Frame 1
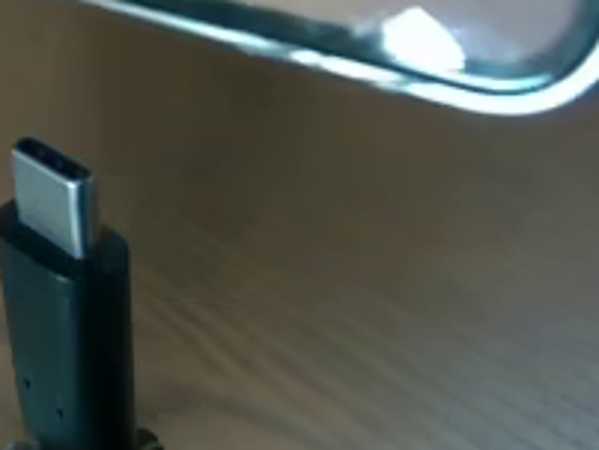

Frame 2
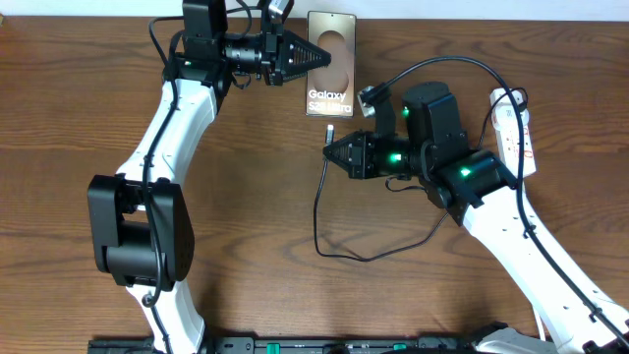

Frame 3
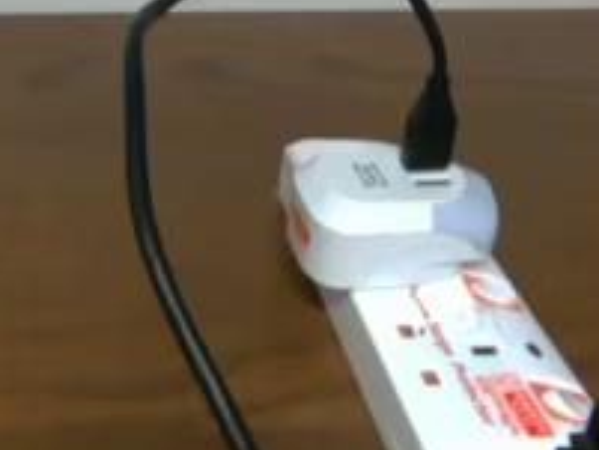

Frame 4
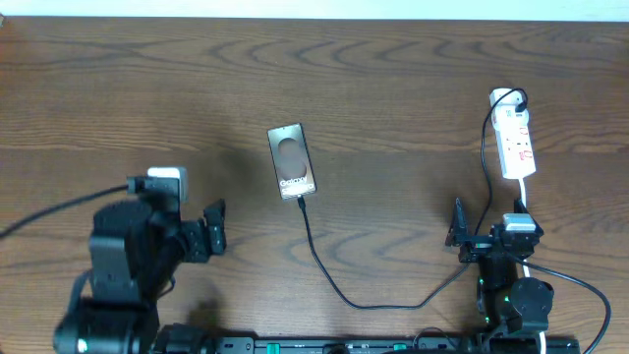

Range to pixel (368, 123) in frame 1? Around 36.4 cm.
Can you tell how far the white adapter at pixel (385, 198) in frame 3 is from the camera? 35.4 cm from the camera.
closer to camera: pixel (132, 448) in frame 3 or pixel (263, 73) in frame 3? Should be pixel (132, 448) in frame 3.
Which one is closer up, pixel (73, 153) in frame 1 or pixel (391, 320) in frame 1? Pixel (391, 320) in frame 1 is in front.
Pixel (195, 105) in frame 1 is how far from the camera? I'd estimate 41.1 cm.
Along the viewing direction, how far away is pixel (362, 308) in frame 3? The camera is 35.4 cm from pixel (362, 308) in frame 3.
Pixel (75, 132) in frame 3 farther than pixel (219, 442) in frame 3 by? Pixel (75, 132) in frame 3 is farther by 15.0 cm.
